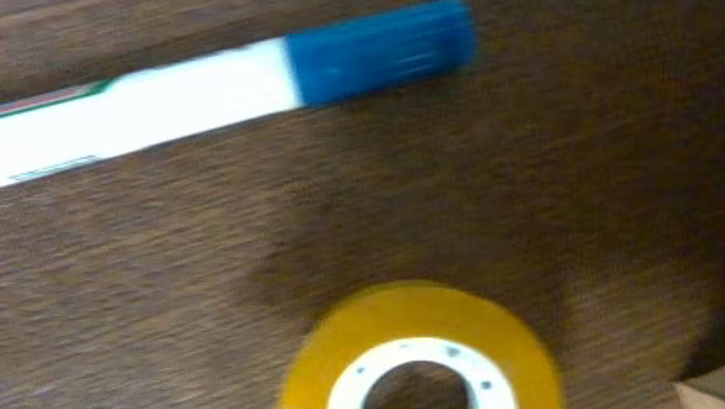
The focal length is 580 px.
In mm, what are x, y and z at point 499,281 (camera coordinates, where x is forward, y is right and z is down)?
(134, 32, 18)

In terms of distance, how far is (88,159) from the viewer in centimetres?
12.5

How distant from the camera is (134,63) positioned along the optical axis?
137 millimetres

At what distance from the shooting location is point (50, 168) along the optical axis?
12.4cm

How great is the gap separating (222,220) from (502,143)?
6.7cm

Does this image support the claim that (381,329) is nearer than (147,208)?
Yes

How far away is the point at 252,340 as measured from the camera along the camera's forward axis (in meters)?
0.132

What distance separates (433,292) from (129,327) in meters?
0.069

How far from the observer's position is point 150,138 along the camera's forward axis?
0.408 feet

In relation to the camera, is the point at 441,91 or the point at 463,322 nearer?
the point at 463,322

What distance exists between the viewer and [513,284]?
13.4 centimetres

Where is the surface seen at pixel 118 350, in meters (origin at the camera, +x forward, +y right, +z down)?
(0.132, -0.055, 0.033)

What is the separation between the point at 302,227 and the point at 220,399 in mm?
43

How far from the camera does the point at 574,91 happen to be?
0.451ft

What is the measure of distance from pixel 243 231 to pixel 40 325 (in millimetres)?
50

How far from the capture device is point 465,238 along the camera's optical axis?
0.134 metres

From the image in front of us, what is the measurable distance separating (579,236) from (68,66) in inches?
4.87

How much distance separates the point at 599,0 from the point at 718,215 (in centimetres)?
6.0

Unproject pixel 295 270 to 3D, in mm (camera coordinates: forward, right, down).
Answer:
(133, -15, 15)

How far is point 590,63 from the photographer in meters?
0.138
